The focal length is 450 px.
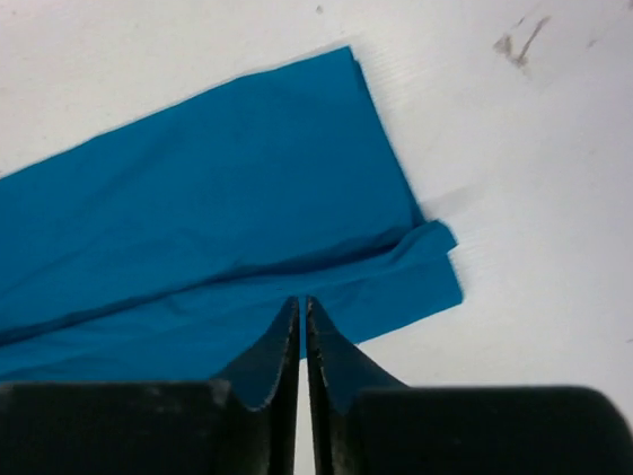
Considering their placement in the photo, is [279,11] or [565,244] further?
[565,244]

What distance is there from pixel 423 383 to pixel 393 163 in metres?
0.169

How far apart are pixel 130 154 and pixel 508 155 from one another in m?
0.257

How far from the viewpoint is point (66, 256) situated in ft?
1.033

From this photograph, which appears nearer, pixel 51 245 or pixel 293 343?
pixel 293 343

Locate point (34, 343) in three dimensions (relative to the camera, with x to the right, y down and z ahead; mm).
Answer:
(-212, 80, 325)

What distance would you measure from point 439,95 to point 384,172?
61 millimetres

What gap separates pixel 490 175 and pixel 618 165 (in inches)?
3.41

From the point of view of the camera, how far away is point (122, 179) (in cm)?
30.4

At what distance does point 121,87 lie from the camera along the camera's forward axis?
11.63 inches

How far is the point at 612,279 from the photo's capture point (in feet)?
1.047

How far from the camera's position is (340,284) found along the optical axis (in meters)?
0.318

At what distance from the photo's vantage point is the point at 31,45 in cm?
29.0

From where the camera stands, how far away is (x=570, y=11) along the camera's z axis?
282 millimetres

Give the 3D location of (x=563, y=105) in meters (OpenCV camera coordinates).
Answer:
(0.163, -0.087, 0.294)

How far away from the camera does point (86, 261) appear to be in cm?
31.4

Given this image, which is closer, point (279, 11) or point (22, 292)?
point (279, 11)

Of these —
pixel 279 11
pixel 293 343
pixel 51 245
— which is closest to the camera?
pixel 293 343

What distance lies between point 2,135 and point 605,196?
1.380 ft

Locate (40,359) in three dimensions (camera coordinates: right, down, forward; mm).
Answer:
(-212, 93, 331)

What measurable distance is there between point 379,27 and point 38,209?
0.265 metres

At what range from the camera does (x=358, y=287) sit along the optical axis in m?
0.317

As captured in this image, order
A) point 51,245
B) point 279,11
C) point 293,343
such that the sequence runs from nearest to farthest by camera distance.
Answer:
point 293,343 < point 279,11 < point 51,245
